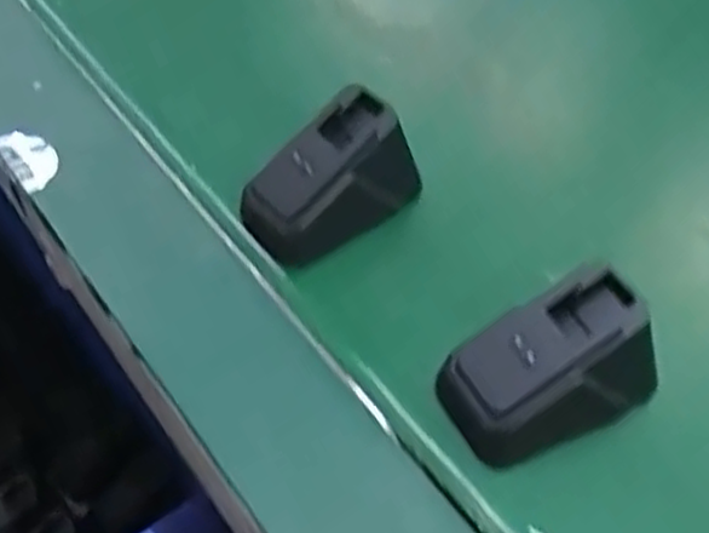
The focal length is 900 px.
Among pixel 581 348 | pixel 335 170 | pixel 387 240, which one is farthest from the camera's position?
pixel 387 240

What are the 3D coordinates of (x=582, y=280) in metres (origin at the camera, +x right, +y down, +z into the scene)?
(0.074, 0.005, 0.293)

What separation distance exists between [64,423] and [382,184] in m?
0.42

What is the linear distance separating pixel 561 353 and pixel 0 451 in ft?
1.73

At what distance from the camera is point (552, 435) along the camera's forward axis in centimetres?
29.9

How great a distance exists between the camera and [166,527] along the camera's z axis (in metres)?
0.37

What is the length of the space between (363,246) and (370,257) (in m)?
0.02

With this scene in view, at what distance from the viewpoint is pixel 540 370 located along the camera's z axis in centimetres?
28.2

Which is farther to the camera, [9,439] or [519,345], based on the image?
[9,439]

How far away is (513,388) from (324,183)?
0.355ft

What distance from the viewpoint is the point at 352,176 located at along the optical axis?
0.34 metres

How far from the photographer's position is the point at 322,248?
347mm

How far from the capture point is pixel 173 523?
1.203 ft

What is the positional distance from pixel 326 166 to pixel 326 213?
18mm

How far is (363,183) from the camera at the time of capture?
0.34 meters

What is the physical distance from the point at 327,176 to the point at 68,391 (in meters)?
0.42

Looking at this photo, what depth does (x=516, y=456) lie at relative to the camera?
0.29 meters

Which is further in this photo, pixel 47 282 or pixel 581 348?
pixel 47 282

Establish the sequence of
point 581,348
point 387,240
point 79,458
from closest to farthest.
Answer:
point 581,348 < point 79,458 < point 387,240

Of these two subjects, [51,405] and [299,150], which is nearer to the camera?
[299,150]

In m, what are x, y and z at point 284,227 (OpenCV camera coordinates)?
(-0.026, -0.015, 0.338)

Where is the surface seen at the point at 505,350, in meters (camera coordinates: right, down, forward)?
(0.048, 0.027, 0.289)

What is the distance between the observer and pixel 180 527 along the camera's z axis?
36.6 centimetres
